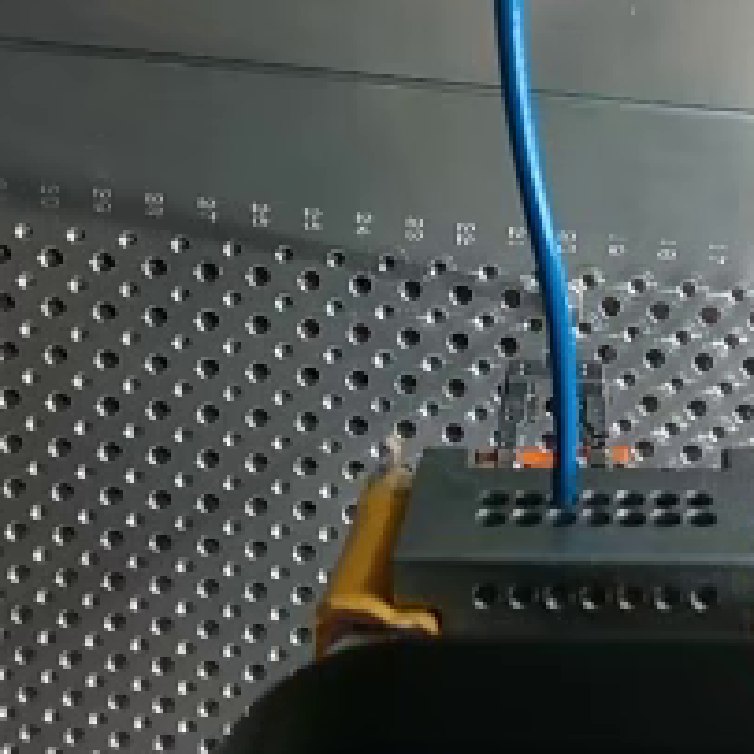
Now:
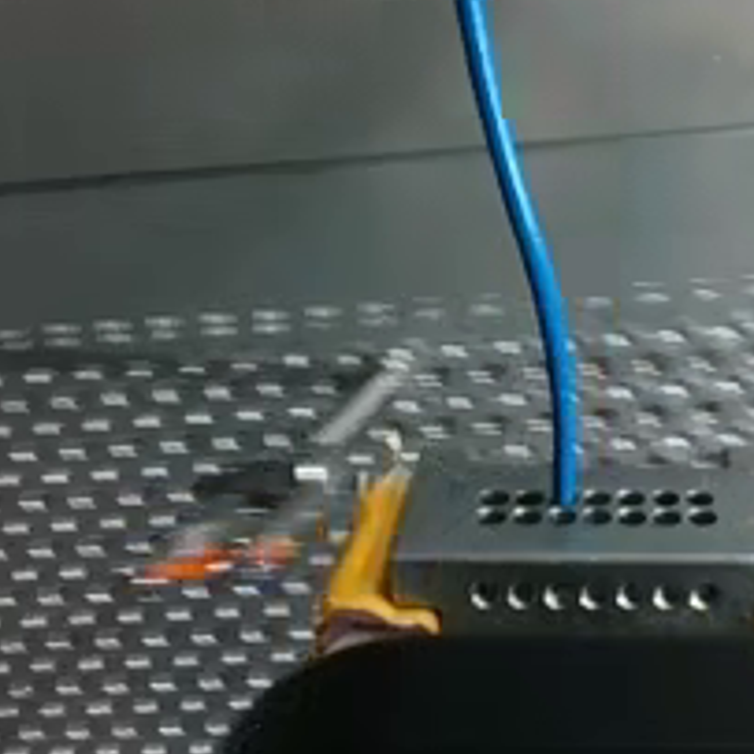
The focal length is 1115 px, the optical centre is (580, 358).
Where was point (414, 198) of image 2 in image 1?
[623, 143]
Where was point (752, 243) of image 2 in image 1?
out of view
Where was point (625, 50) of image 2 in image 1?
out of view
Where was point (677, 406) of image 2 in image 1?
out of view
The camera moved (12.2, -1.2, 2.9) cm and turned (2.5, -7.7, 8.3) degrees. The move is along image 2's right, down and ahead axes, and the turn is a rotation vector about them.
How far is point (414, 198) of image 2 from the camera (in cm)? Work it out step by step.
Same point in image 1: (623, 143)
Lens distortion: small
With the camera's turn undone = (623, 143) rotated by (-2.5, 7.7, -8.3) degrees = (745, 176)
Parallax in x = 745 - 414 = 331 px
Pixels from centre = 745 - 580 = 165 px
Depth = (focal length * move right - pixels from centre * move ahead) / parallax = (1115 * 12.2 - 165 * 2.9) / 331 = (13603 - 478.5) / 331 = 13124.5 / 331 = 39.7 cm
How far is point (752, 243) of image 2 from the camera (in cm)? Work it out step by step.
Same point in image 1: out of view, so can't triangulate
Depth by eye ≈ 39.2 cm
